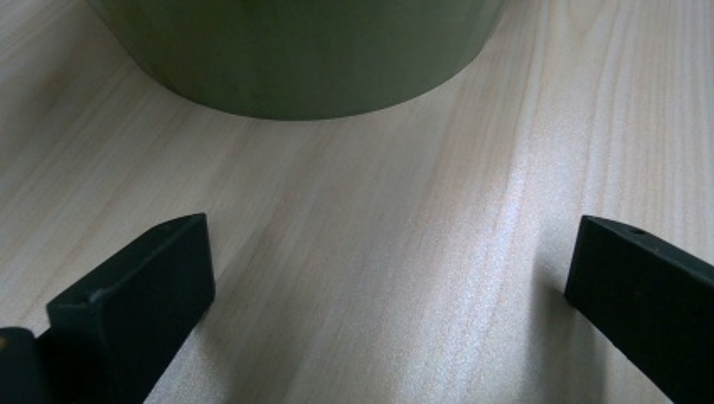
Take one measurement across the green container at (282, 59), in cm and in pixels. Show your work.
True span ≈ 11.6 cm
Edges: (137, 59), (470, 59)
Span in pixels = 470 - 137 = 333 px
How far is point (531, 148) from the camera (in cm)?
11.8
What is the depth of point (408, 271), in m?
0.100
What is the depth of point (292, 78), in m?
0.106
